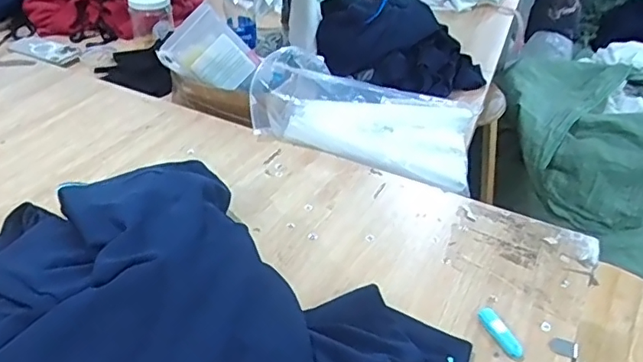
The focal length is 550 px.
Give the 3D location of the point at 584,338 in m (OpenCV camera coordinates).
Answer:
(0.409, 0.245, 0.852)

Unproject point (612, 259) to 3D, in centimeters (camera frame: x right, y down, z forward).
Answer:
(84.2, 22.6, 159.0)

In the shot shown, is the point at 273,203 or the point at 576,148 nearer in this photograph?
the point at 273,203

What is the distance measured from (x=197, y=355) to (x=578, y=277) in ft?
1.588

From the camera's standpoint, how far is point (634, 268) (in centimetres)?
161.8

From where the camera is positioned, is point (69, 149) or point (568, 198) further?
point (568, 198)

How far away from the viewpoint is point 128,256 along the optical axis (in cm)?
53.4

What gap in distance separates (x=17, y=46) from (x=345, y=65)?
736mm

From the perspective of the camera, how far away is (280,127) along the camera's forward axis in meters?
0.925

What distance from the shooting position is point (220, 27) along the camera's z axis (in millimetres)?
945

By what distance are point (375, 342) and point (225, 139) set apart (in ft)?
1.568

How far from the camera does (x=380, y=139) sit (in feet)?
3.026

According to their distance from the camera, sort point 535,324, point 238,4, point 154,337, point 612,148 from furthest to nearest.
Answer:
1. point 612,148
2. point 238,4
3. point 535,324
4. point 154,337

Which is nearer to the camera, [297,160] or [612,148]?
[297,160]

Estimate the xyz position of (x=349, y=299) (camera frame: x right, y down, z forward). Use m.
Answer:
(0.032, 0.135, 0.630)

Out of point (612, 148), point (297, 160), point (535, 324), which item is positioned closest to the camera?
point (535, 324)

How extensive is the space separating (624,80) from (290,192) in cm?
128.9

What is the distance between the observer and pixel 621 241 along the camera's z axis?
1.566m

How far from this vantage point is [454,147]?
922mm

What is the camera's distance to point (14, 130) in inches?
36.99

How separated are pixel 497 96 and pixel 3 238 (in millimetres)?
1110

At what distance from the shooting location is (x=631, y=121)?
1472 mm

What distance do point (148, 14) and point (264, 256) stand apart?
0.749 meters
